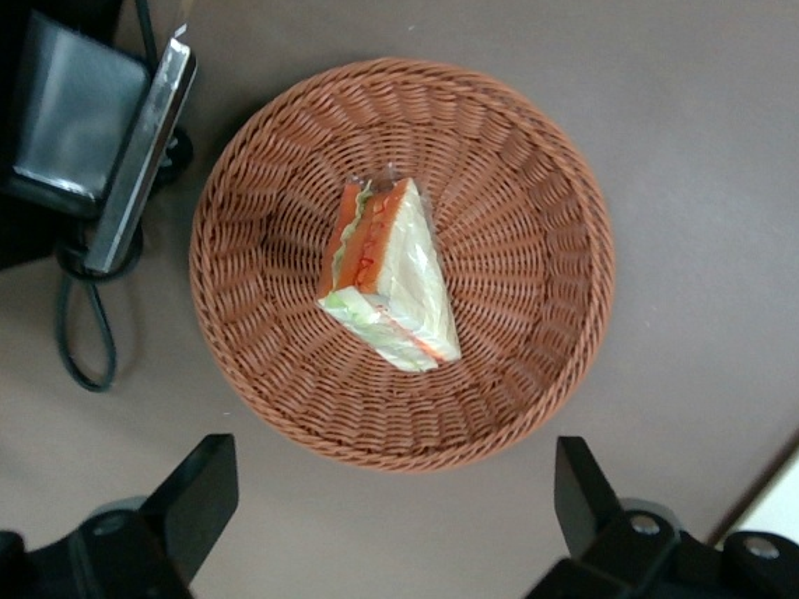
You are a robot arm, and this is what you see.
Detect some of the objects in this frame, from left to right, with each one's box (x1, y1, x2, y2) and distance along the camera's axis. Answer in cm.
- brown wicker basket: [190, 59, 613, 472]; 40.3 cm
- wrapped sandwich: [318, 179, 460, 372]; 29.5 cm

